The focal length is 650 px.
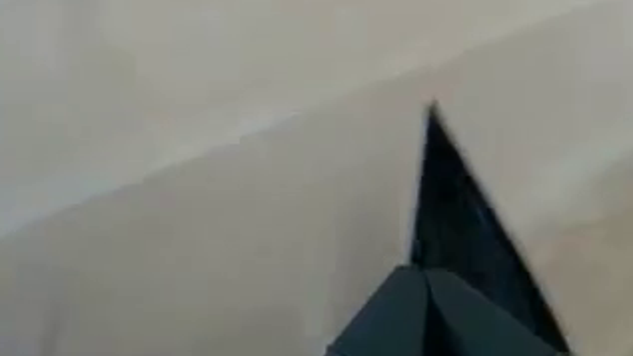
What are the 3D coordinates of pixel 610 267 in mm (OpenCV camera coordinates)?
(80, 24, 168)

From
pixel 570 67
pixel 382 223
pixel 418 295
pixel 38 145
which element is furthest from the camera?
pixel 570 67

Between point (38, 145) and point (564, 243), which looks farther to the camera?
point (564, 243)

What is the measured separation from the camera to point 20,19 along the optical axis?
135 mm

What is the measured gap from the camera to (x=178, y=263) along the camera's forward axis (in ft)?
0.43

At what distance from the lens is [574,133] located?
17.8 cm

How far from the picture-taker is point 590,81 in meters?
0.19

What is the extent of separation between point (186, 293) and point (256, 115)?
4.2 centimetres

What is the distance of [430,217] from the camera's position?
15.3cm

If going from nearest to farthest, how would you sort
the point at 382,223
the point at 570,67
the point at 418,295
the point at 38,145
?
the point at 418,295, the point at 38,145, the point at 382,223, the point at 570,67

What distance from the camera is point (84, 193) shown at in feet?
0.42

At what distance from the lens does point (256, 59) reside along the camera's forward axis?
0.15 metres

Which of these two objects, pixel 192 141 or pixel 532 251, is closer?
pixel 192 141

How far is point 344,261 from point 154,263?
0.04 meters

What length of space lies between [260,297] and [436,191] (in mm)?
51

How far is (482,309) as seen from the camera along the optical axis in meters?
0.09

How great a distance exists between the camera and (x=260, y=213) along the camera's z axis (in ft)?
0.46

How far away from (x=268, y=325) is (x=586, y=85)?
0.12m

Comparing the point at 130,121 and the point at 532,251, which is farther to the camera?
the point at 532,251

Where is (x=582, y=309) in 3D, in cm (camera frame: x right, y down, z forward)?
(6.9, 3.4, 16.1)

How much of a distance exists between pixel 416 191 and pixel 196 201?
52mm

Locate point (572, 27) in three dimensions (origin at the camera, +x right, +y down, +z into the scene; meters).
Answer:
(0.078, -0.046, 0.192)

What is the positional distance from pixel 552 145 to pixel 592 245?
1.15 inches
